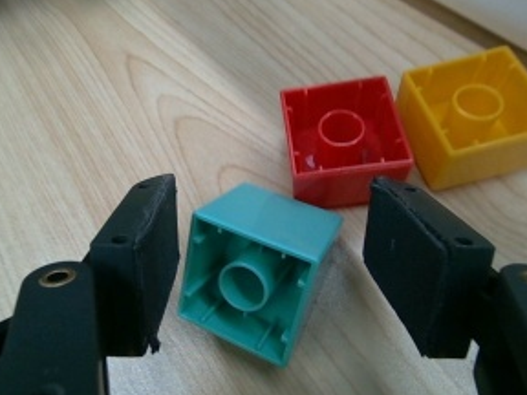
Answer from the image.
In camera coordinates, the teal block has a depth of 4 inches.
